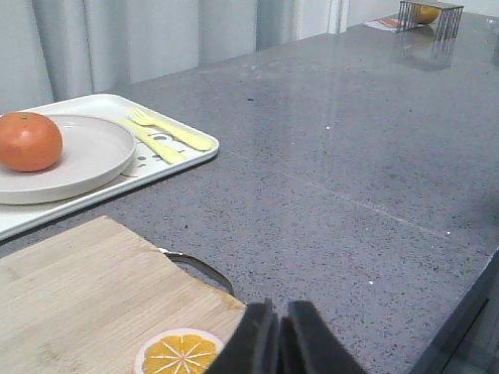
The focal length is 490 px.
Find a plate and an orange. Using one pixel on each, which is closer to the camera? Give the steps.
Plate: at (98, 145), depth ≈ 60.9 cm
Orange: at (23, 140), depth ≈ 51.1 cm
Comparison: 51.1 < 60.9
Closer: orange
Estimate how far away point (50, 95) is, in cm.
74.6
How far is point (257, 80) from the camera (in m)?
0.890
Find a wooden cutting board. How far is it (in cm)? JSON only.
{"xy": [54, 318], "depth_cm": 34.8}
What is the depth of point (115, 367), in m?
0.315
